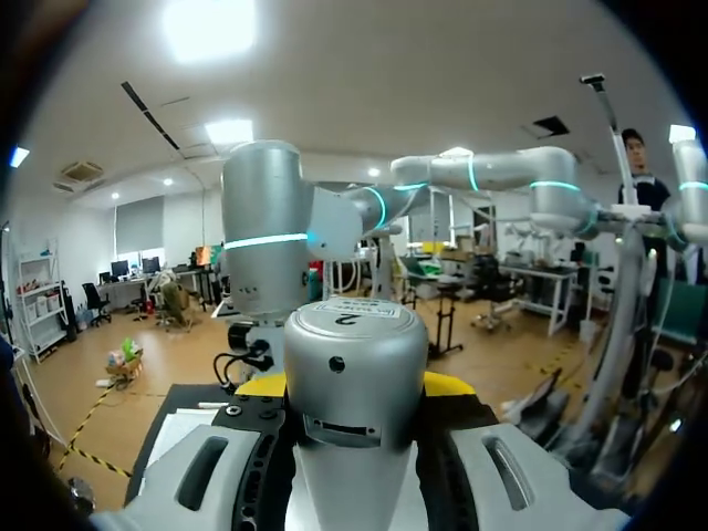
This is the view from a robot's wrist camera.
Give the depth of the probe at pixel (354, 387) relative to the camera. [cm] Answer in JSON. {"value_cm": 6.3}
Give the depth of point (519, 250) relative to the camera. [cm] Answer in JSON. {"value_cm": 275.9}
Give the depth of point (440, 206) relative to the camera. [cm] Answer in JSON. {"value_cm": 460.8}
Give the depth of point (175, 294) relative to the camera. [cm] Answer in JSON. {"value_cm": 253.6}
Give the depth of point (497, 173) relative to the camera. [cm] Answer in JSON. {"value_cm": 42.5}
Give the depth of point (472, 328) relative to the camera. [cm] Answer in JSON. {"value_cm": 261.8}
